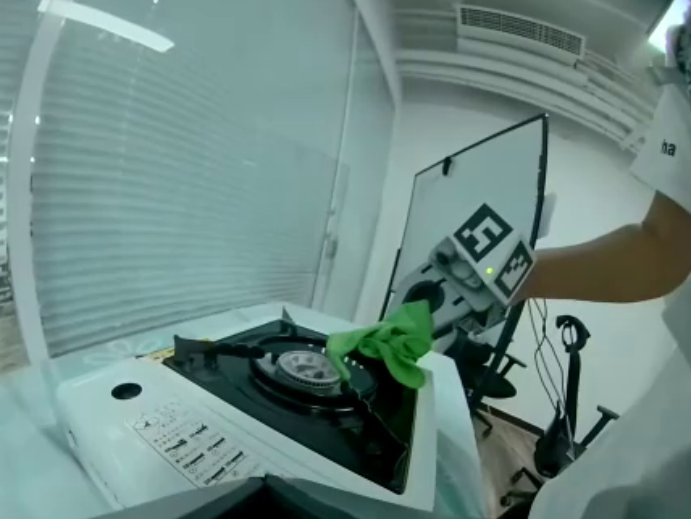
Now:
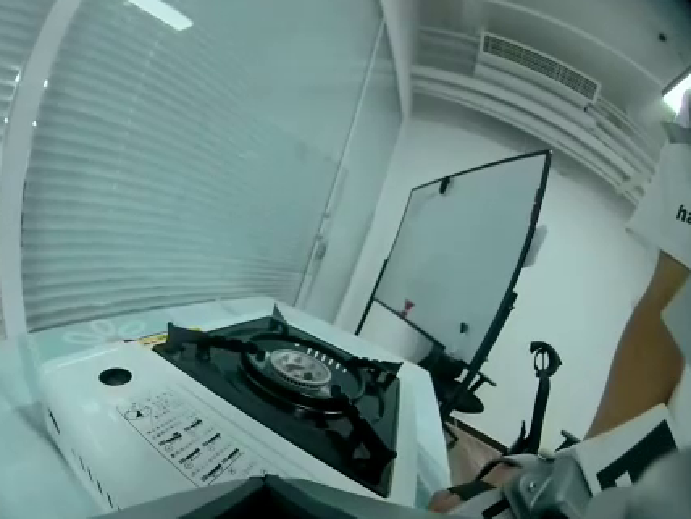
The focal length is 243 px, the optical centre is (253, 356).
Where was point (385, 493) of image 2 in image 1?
[399, 489]
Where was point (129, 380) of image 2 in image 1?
[140, 393]
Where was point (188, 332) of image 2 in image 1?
[194, 342]
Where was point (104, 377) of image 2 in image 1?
[116, 392]
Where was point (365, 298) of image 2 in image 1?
[383, 291]
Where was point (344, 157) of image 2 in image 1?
[342, 152]
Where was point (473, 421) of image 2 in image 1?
[507, 406]
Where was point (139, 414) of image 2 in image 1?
[147, 424]
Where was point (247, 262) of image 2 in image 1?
[257, 269]
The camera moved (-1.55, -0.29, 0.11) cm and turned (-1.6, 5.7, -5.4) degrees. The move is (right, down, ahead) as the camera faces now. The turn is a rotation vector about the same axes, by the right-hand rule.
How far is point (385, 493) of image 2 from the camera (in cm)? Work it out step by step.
In image 1: (399, 489)
Lens distortion: too large to triangulate
Depth by eye: about 12.7 cm
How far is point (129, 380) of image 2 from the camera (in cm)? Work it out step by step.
In image 1: (140, 393)
Lens distortion: too large to triangulate
Depth by eye: about 16.0 cm
